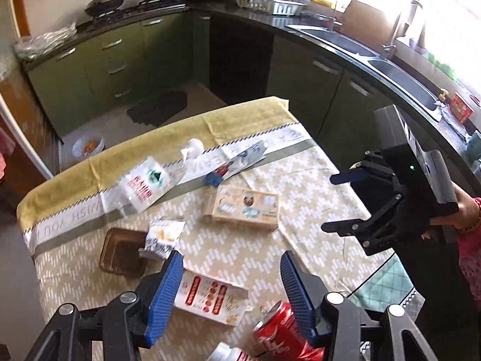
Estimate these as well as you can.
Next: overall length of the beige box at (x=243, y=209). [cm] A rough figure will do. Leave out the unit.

11

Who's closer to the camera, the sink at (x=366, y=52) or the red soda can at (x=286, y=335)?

red soda can

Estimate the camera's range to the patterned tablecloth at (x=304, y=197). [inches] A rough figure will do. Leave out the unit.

14

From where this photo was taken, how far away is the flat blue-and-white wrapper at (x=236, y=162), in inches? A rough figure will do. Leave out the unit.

14

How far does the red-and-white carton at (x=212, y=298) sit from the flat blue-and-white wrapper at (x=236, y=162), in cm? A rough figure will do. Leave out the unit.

22

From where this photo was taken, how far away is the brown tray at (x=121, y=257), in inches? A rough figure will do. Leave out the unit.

11

